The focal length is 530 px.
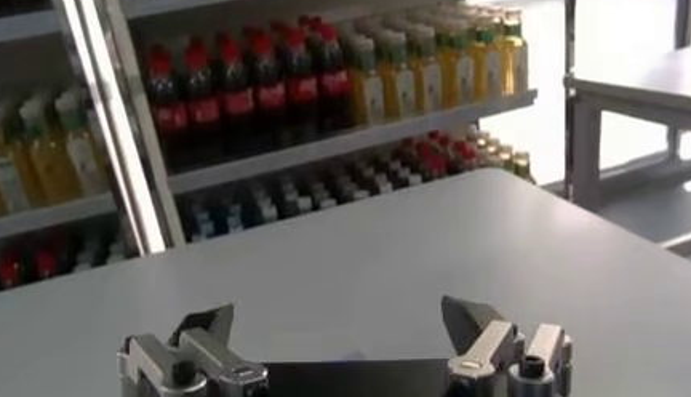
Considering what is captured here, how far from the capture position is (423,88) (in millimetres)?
1202

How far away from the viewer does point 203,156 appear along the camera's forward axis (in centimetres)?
111.7

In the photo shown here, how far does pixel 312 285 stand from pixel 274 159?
67.6cm

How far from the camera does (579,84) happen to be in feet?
3.588

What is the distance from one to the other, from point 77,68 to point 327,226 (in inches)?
23.04

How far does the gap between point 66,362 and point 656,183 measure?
249.7 cm

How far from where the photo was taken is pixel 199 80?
1070 mm

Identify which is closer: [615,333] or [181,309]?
[615,333]

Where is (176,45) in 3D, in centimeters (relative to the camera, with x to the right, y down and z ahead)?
(-42.3, -38.1, 130.9)

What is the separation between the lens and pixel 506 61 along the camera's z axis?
48.81 inches

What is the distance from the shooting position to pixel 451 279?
1.548ft

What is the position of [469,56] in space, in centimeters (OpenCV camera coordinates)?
(27.9, -31.9, 120.8)

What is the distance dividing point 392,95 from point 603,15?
1318mm

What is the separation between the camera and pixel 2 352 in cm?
45.6

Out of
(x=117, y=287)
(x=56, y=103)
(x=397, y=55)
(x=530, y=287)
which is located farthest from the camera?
(x=397, y=55)

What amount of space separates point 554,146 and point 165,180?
5.038 feet

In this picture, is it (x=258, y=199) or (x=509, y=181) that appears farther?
(x=258, y=199)

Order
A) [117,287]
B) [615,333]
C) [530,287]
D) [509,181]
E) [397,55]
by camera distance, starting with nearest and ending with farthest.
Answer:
[615,333]
[530,287]
[117,287]
[509,181]
[397,55]

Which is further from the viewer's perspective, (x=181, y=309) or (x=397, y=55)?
(x=397, y=55)

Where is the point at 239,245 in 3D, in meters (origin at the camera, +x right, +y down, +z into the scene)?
(-0.119, 0.053, 0.588)

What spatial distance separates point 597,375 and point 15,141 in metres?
1.074

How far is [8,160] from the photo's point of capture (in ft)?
3.274

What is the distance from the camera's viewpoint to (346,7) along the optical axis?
4.766 ft
